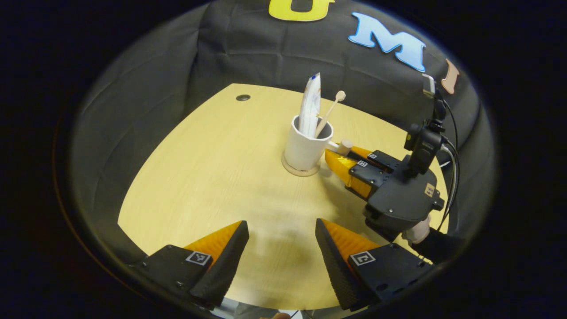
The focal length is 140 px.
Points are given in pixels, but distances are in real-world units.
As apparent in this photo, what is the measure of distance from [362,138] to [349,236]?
38.1cm

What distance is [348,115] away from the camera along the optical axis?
44.0 cm

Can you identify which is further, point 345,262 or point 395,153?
point 395,153

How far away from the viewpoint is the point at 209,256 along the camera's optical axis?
62mm

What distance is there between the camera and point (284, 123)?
14.23 inches

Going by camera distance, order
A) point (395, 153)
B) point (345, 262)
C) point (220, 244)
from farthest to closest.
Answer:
point (395, 153)
point (220, 244)
point (345, 262)

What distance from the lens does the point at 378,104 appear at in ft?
1.541

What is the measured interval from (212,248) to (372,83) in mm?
693

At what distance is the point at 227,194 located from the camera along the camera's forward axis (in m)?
0.244

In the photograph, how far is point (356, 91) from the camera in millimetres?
469

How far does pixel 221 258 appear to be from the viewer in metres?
0.066

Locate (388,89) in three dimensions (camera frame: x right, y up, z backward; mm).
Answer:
(427, 333, -382)

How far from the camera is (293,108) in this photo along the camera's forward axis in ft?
1.344

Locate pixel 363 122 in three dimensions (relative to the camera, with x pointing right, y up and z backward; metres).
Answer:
(0.282, 0.160, -0.429)

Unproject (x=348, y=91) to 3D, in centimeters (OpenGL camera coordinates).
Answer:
(27.3, 33.3, -48.4)

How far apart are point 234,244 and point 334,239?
8.1cm

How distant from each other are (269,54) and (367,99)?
0.480 m

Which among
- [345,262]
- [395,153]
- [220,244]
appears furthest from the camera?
[395,153]

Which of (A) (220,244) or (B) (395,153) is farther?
(B) (395,153)

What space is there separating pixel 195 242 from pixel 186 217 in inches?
6.88

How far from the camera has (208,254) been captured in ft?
0.209

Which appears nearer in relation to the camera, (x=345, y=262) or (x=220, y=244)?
(x=345, y=262)

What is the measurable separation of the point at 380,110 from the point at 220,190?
68.7 centimetres
